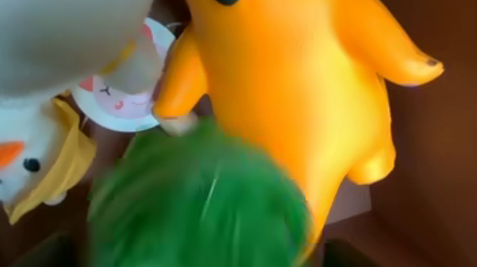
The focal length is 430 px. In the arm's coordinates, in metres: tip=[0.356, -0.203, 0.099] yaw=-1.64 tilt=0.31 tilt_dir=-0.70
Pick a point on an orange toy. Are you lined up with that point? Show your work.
Orange toy: at (288, 48)
Going straight down, the gripper lands at: (157, 134)
Gap right in the picture ≈ 0.037 m
Gap up in the picture ≈ 0.041 m
Picture right, in the arm's axes = (cos(yaw), sin(yaw)) = (cos(-1.64), sin(-1.64)) = (-0.069, -0.998)
Picture up, in the arm's axes = (-sin(yaw), cos(yaw)) = (0.998, -0.069)
Move = gap right · picture right + gap up · picture up = 0.037 · (-0.069, -0.998) + 0.041 · (0.998, -0.069) = (0.038, -0.040) m
Target = tip + move = (0.356, -0.203) + (0.038, -0.040) = (0.394, -0.243) m
Length of the move = √(0.038² + (-0.040)²) = 0.055 m
Lined up (within 0.02 m)? 0.055 ≥ 0.02, so no
